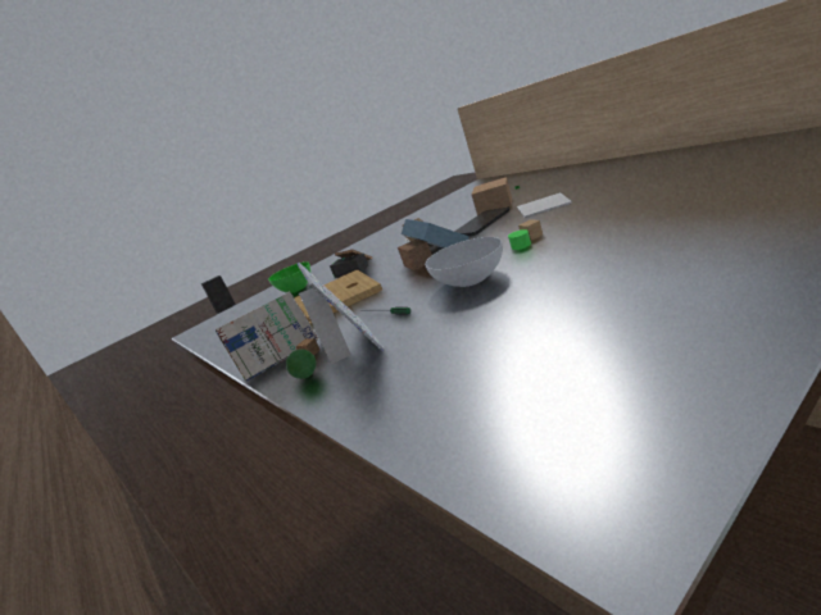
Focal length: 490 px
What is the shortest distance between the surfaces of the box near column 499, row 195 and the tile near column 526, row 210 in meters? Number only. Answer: 0.044
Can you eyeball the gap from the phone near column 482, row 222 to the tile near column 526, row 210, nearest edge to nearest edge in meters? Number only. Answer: 0.018
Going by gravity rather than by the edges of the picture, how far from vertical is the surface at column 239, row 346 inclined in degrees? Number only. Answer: 29
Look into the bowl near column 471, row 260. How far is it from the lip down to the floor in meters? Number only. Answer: 0.045
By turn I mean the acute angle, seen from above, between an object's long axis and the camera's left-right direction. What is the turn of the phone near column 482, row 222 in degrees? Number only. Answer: 49
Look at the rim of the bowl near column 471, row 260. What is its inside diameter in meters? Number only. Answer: 0.131
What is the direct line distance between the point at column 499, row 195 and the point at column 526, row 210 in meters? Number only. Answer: 0.123
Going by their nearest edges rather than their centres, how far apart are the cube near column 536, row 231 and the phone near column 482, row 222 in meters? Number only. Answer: 0.153
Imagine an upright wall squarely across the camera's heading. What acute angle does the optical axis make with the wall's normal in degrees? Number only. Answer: 21
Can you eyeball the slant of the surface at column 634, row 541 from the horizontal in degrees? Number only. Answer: 0
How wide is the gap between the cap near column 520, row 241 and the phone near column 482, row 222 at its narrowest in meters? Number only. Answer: 0.165
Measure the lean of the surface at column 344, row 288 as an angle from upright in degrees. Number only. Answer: 88
